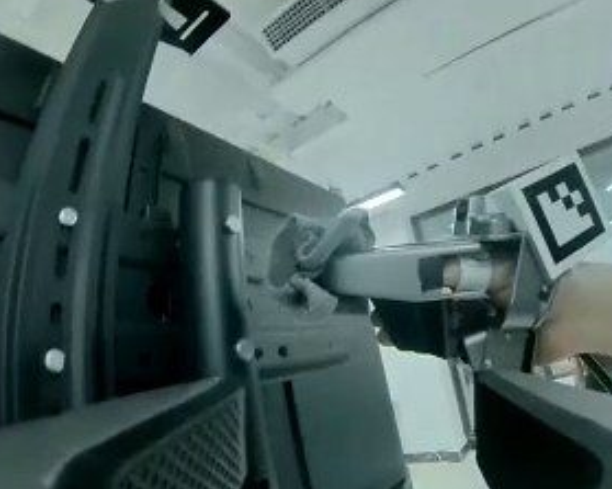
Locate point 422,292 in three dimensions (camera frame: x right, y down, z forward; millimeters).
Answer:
(65, 28, 178)

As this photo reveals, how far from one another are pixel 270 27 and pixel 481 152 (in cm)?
263.0

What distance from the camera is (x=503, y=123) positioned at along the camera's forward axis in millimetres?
2642

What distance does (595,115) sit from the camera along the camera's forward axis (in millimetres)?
2276

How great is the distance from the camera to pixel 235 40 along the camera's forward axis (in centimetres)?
159.9

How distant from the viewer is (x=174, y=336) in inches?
9.60

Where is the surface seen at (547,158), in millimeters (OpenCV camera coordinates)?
(2505, -884, 2830)

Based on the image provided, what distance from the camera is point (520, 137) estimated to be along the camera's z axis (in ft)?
9.06

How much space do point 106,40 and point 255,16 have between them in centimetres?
155.1

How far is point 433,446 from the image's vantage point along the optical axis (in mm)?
2948

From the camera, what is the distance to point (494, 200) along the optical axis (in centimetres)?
19.2

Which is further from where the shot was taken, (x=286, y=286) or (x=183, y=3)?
(x=183, y=3)

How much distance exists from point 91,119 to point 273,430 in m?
0.37

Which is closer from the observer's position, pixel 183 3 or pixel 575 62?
pixel 183 3

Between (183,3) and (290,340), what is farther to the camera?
(183,3)

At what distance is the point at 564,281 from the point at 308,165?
259.5 centimetres

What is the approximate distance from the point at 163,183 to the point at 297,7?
1241mm

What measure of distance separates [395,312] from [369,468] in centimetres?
39.9

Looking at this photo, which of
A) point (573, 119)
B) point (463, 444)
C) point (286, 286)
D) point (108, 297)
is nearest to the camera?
point (286, 286)

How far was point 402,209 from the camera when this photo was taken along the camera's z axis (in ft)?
12.57

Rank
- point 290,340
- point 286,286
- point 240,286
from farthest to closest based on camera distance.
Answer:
point 290,340, point 240,286, point 286,286

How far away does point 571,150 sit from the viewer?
8.750 ft

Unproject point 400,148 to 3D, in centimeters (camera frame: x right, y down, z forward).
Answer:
(86.4, -90.2, 290.5)
